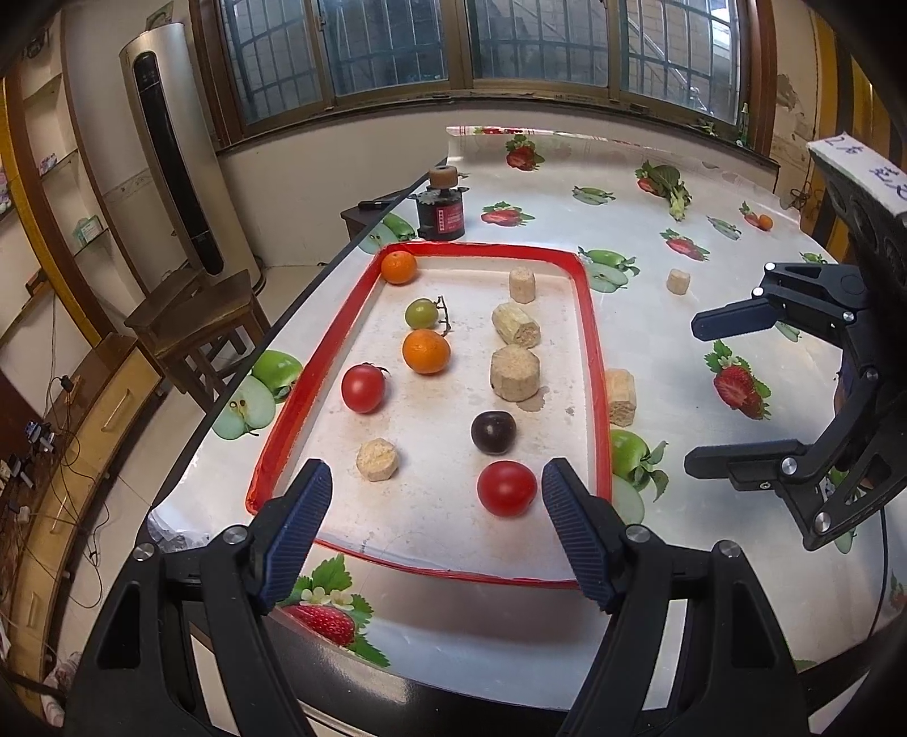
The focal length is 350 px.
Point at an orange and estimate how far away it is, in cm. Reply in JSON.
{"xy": [426, 351], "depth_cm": 24.6}
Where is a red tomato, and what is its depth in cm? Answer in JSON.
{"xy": [505, 485], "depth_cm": 17.5}
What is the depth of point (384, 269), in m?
0.340
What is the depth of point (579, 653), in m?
0.128
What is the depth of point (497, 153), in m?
0.594
